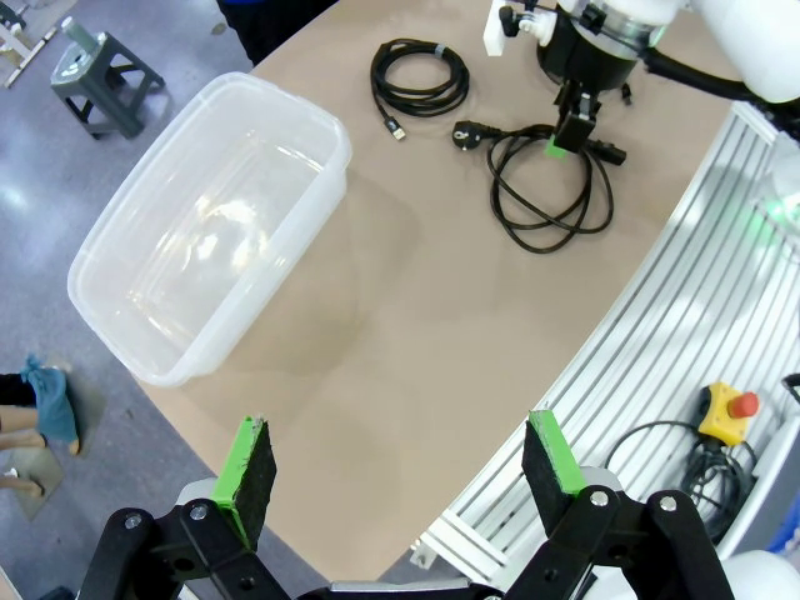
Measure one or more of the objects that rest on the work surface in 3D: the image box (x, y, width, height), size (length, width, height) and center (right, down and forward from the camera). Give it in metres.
1. clear plastic container: [68, 74, 283, 312], [0.331, 0.227, 0.114], [-0.221, -0.086, 0.489] m

